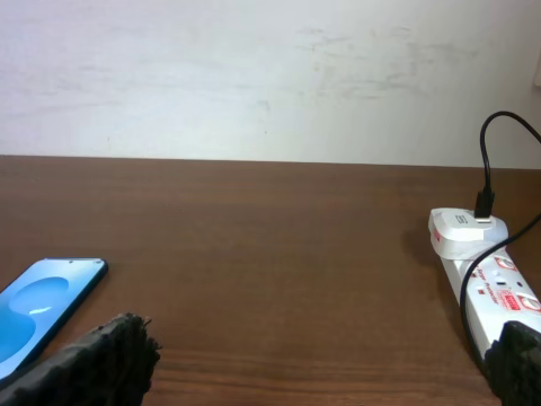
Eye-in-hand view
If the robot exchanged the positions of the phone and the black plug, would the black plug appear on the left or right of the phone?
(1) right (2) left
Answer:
(2)
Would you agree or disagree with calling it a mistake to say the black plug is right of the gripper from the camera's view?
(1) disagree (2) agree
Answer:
(1)
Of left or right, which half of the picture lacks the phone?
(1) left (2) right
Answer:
(2)
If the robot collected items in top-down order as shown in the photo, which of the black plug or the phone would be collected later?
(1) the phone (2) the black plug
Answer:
(1)
